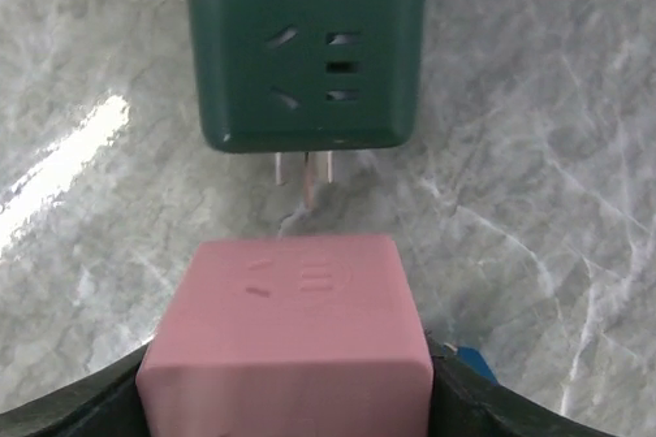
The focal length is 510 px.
Scanning the photo bottom row first and moving up, which gets encountered earlier, the plug or the dark green adapter? Answer in JSON. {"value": "the plug"}
If this image loads line by line from the bottom up, which of the dark green adapter or the plug appears on screen first? Answer in JSON. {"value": "the plug"}
